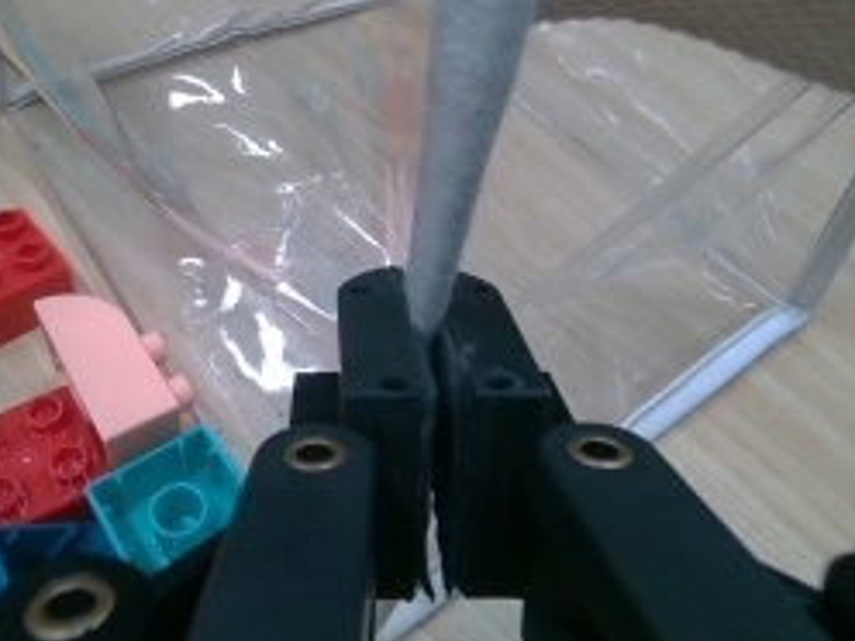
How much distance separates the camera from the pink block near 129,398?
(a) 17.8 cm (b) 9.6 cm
(a)
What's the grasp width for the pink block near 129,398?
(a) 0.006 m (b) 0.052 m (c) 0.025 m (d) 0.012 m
(c)
